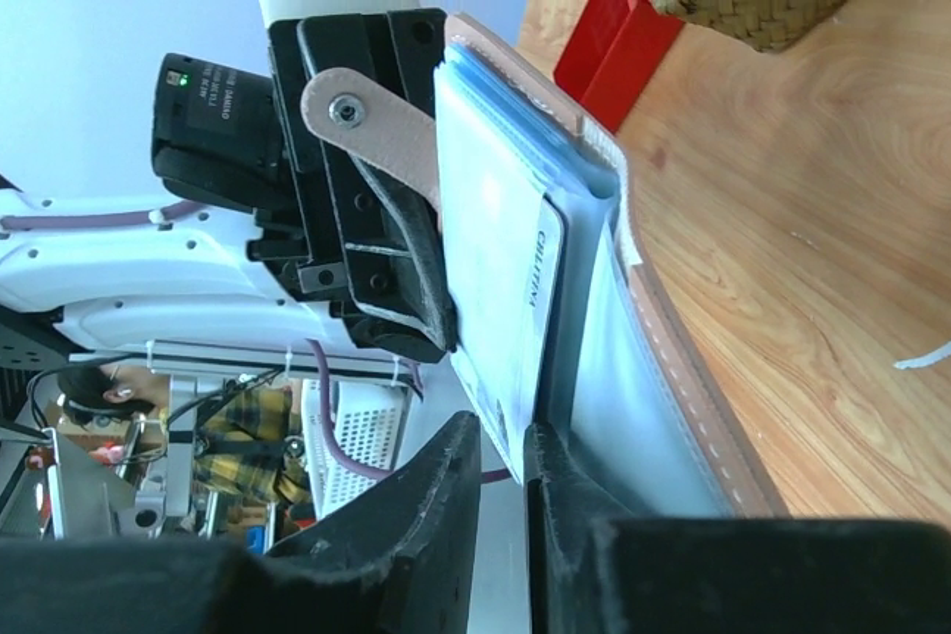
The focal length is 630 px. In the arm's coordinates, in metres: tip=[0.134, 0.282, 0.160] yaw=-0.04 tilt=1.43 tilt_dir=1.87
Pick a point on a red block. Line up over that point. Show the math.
Red block: pixel (625, 36)
Going straight down, the gripper lands at: (925, 460)
Offset right in the picture: about -0.101 m
Offset up in the picture: about 0.255 m
Picture right, in the arm's axes = (cos(yaw), sin(yaw)) = (cos(-0.04), sin(-0.04)) = (0.999, -0.040)
Picture up, in the arm's axes = (-sin(yaw), cos(yaw)) = (0.040, 0.999)
Move = offset right * picture right + offset up * picture up = -0.101 * (0.999, -0.040) + 0.255 * (0.040, 0.999) = (-0.091, 0.259) m
New position = tip + move = (0.134, 0.282) + (-0.091, 0.259) = (0.043, 0.541) m
Length of the move = sqrt((-0.091)^2 + 0.259^2) = 0.275 m
Lined up already (within 0.02 m)? 0.275 >= 0.02, so no
